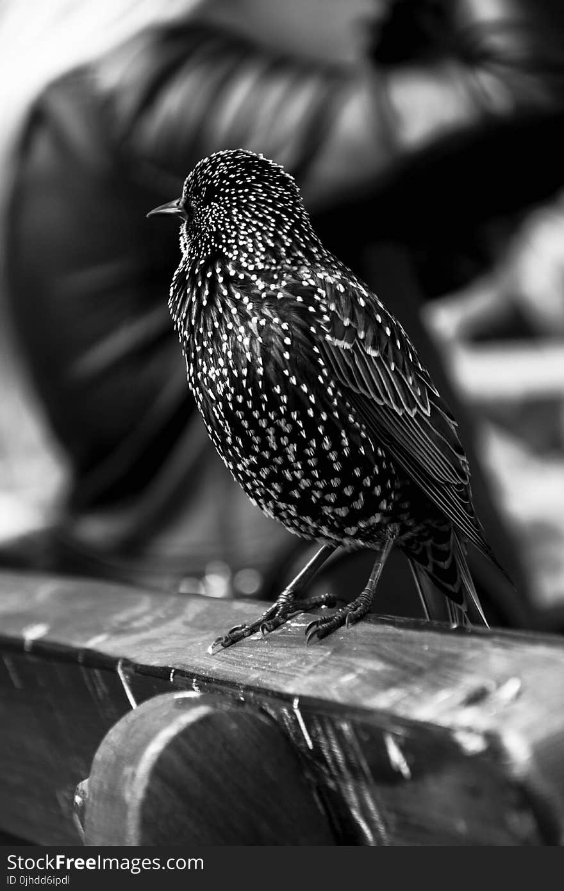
More than 80 centimetres between the camera and the bird? True or false?
Answer:
False
Please report the distance between the lens and point (171, 762). Answer in centimeters. A rough figure will do.
Answer:
Around 39 centimetres
Which is nearest the camera out of point (527, 688) and point (313, 440)?
Answer:
Point (527, 688)
Along the viewing direction, how far away is point (523, 700)? Answer in centimeters. A rough figure will do.
Answer:
Around 37 centimetres
Estimate the real-world distance between point (527, 688) and the bird at (315, 395). Answer in centimeters. A rough figure will do.
Answer:
Around 15 centimetres
